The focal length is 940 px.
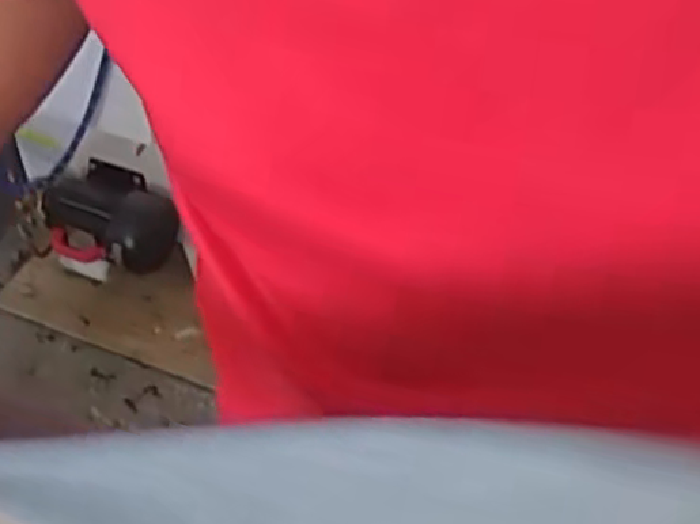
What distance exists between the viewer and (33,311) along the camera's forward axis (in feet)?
4.88

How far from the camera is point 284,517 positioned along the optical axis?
0.906ft

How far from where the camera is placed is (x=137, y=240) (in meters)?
1.38

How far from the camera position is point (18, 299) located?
149.0cm

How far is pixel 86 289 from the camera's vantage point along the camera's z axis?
4.988ft
